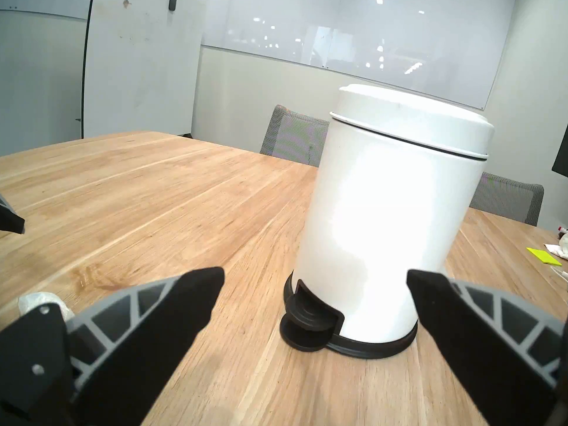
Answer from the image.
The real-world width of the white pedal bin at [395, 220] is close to 5.9 in.
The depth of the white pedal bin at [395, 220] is 9.8 in.
